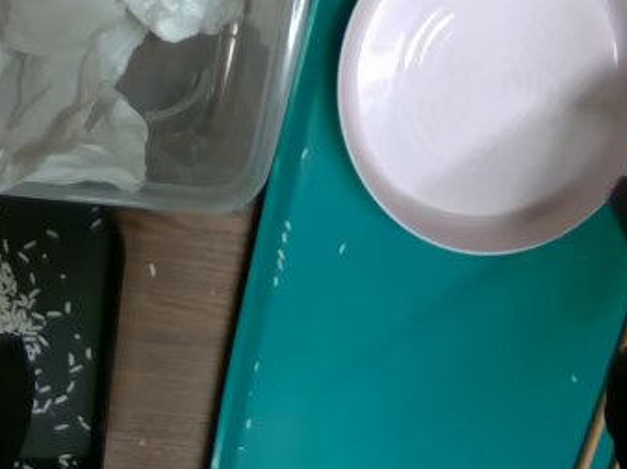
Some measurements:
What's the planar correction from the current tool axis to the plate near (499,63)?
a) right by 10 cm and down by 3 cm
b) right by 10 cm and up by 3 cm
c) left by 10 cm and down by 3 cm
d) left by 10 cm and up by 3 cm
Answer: a
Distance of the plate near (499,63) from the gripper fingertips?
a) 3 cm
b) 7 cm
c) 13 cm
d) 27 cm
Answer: d
